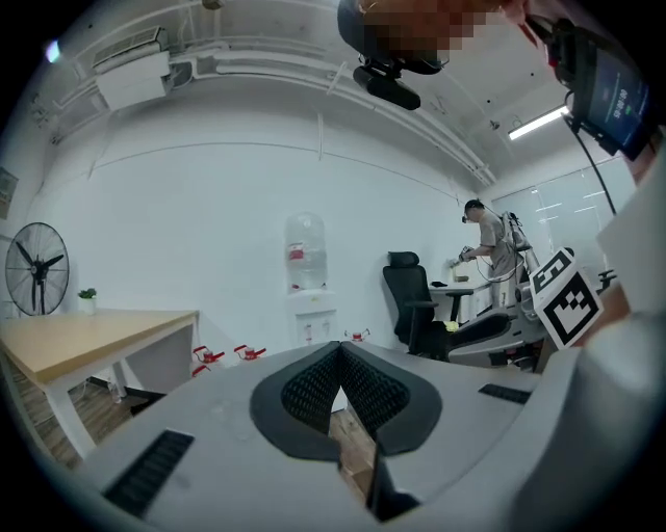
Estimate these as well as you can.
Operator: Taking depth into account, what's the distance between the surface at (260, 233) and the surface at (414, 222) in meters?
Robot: approximately 1.575 meters
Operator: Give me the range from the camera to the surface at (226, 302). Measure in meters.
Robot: approximately 0.892 meters
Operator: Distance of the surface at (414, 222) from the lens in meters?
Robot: approximately 1.660 meters
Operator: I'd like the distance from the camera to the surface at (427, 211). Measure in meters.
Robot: approximately 1.797 meters
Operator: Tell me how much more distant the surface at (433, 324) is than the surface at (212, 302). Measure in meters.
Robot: approximately 0.319 meters
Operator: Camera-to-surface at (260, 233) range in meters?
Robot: approximately 1.029 meters
